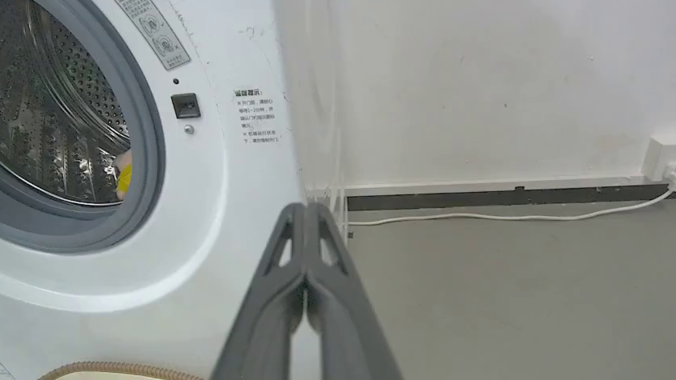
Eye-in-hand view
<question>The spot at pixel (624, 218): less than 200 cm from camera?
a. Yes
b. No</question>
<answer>a</answer>
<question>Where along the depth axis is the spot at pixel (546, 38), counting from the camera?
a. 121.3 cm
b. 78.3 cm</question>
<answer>b</answer>
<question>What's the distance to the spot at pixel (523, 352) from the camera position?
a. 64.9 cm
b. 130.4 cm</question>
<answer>a</answer>
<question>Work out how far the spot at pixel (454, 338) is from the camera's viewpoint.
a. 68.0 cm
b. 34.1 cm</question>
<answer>a</answer>
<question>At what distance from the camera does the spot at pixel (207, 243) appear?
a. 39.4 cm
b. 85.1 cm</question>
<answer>a</answer>
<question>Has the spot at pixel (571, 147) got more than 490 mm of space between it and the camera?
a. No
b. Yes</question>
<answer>b</answer>
